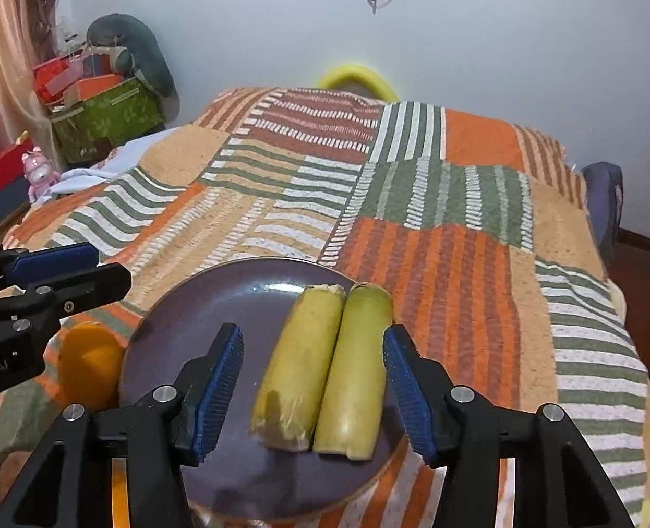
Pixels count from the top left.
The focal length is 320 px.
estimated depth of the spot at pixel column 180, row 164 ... 0.403 m
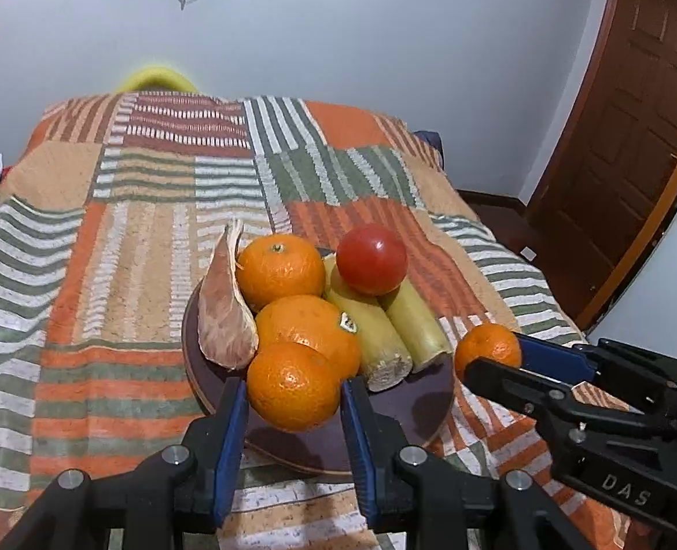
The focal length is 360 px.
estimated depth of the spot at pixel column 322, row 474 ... 0.167 m
